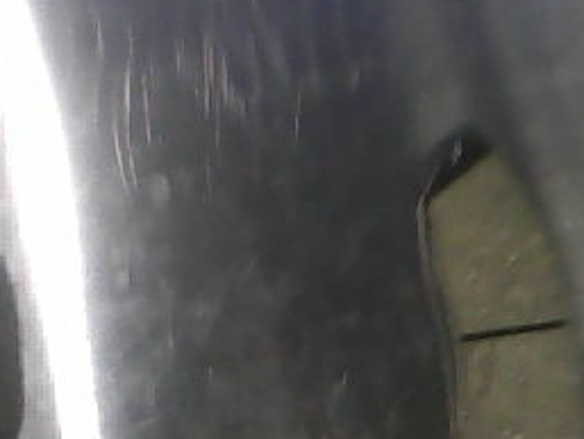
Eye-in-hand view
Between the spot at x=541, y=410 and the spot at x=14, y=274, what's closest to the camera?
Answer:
the spot at x=14, y=274
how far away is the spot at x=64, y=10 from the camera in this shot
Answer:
roughly 14.0 inches
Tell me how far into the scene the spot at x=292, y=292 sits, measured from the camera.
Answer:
roughly 13.0 inches
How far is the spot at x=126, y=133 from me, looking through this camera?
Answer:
roughly 13.6 inches
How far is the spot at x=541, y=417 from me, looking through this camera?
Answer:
roughly 12.4 inches
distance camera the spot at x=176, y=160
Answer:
roughly 13.5 inches
